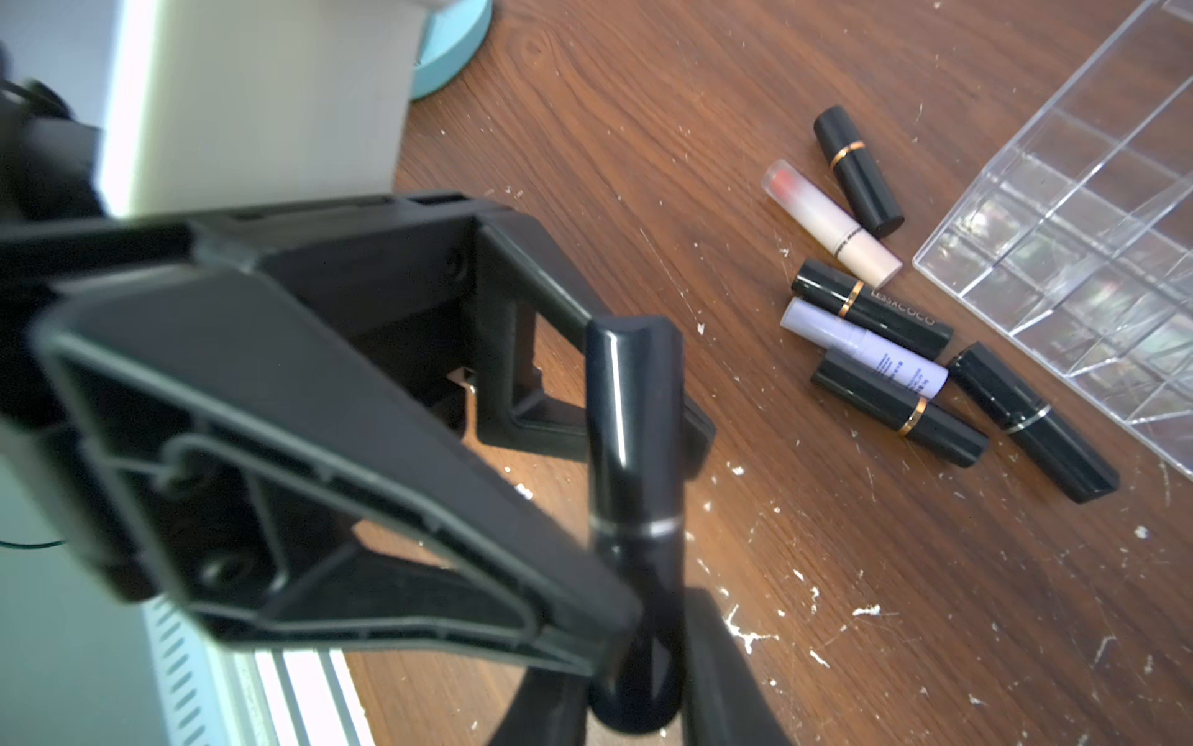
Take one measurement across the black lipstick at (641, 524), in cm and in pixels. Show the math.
True size ≈ 2.0 cm
Edge pixels: (590, 525), (684, 524)
Apparent size = √((684 − 590)² + (525 − 524)²) = 94 px
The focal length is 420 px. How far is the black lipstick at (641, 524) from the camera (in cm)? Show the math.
Depth = focal length × true size / apparent size = 420 × 2.0 / 94 = 8.9 cm
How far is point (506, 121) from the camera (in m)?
0.348
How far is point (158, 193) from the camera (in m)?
0.068
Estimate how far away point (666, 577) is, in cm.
8.5
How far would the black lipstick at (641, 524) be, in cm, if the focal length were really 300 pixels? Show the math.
Depth = focal length × true size / apparent size = 300 × 2.0 / 94 = 6.4 cm
